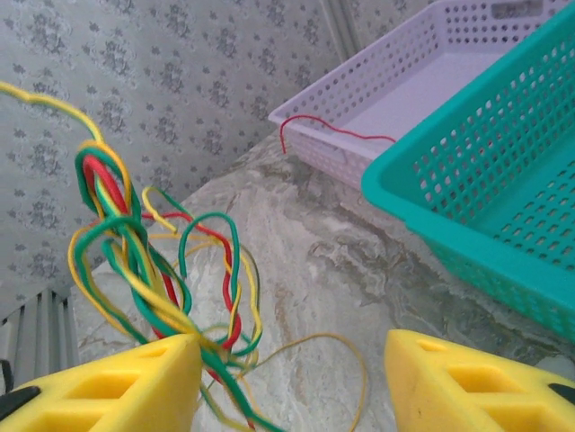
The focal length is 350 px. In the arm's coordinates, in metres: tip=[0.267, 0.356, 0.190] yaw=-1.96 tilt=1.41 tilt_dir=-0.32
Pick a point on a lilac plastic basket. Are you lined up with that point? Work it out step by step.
Lilac plastic basket: pixel (341, 162)
Where the gripper would land if it went straight down: below the image
Error right in the image ≈ 0.017 m
Error up in the image ≈ 0.291 m
Image right, in the arm's axes = (cos(yaw), sin(yaw)) = (cos(-1.96), sin(-1.96)) = (-0.379, -0.925)
Image up, in the arm's axes = (-sin(yaw), cos(yaw)) = (0.925, -0.379)
Move = error right · image right + error up · image up = 0.017 · (-0.379, -0.925) + 0.291 · (0.925, -0.379) = (0.263, -0.126) m
New position = tip + move = (0.267, 0.356) + (0.263, -0.126) = (0.530, 0.230) m
Length of the move = √(0.263² + (-0.126)²) = 0.292 m
Lined up (within 0.02 m)? 0.292 ≥ 0.02, so no
